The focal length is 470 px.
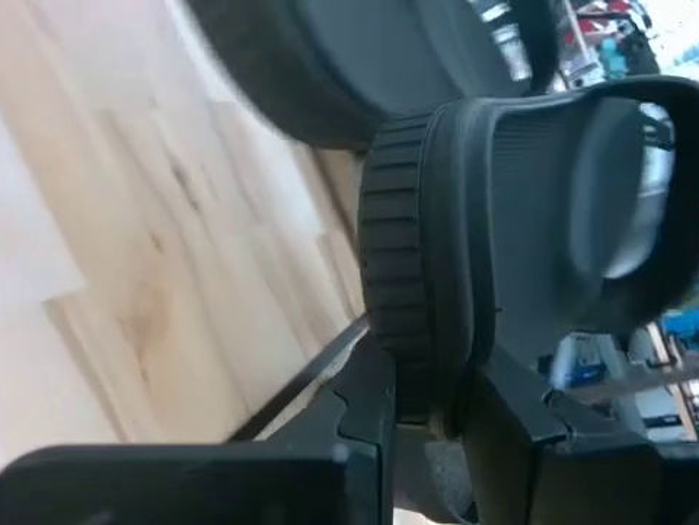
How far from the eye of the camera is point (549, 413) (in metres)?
0.065

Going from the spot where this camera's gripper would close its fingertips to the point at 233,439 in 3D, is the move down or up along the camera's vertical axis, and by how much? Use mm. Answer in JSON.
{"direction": "down", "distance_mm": 81}

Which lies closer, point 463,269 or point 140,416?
point 463,269

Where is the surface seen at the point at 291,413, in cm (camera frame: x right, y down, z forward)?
(-3.7, 9.8, 31.3)

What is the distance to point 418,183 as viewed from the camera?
88 millimetres

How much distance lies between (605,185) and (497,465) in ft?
0.462

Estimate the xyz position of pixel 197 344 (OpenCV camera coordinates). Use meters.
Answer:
(-0.085, 0.046, 0.274)

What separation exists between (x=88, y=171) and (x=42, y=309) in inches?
3.03

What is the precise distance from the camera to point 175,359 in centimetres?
26.1

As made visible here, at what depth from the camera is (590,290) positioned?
0.182 meters

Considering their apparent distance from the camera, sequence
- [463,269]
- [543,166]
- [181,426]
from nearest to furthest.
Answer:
[463,269]
[543,166]
[181,426]

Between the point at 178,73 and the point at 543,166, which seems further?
the point at 178,73

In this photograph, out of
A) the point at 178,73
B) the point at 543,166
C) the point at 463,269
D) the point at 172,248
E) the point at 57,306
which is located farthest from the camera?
the point at 178,73

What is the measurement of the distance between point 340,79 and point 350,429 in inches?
3.40

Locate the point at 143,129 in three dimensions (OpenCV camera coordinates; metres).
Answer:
(-0.122, -0.079, 0.290)

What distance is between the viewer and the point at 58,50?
10.33 inches

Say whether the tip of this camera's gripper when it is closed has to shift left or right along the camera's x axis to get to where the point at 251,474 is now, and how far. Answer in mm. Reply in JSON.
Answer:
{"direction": "left", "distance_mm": 26}

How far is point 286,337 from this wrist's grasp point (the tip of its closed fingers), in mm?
232

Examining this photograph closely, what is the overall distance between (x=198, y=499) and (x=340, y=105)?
3.98 inches

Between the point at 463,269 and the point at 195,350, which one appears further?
the point at 195,350

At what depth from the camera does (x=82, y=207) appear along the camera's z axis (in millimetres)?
247

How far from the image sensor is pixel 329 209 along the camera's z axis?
0.416 meters

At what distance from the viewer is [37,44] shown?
254 mm

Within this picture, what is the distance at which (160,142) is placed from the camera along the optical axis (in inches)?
11.69

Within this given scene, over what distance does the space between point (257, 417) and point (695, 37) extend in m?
3.734

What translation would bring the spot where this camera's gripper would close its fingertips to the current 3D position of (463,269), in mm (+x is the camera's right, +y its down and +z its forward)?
(3, -18, -22)

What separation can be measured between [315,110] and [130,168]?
0.193 metres
